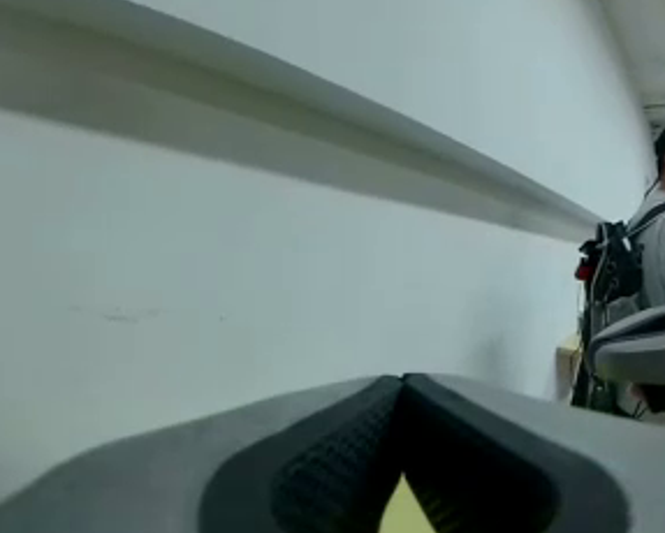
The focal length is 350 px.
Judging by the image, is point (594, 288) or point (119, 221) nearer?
point (119, 221)

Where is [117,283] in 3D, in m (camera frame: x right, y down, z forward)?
(-0.349, 0.036, 0.546)

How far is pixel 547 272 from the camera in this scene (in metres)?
1.472

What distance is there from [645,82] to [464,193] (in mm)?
3101

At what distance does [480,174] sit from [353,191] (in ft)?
1.671

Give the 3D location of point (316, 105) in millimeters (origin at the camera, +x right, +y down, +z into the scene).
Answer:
(-41, -324, 667)

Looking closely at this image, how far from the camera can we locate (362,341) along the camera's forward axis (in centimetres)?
85.1

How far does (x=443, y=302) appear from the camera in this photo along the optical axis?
101.5cm

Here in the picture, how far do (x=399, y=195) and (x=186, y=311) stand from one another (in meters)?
0.555

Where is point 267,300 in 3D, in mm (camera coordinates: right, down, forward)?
(-127, 67, 700)

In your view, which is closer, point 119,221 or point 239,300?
point 119,221

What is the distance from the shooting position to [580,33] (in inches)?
50.34

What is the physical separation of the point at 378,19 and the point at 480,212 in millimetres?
723

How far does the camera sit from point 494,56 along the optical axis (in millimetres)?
813

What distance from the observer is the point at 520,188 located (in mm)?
1134

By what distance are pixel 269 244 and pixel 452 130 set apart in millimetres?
479

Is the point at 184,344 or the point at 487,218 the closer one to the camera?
the point at 184,344

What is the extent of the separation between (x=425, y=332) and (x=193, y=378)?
0.617 meters

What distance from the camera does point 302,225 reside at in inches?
28.37

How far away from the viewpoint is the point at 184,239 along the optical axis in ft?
1.957

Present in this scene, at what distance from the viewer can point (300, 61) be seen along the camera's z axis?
0.495m

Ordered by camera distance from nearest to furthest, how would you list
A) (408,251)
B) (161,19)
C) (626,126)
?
(161,19)
(408,251)
(626,126)

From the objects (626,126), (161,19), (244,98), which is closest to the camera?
(161,19)
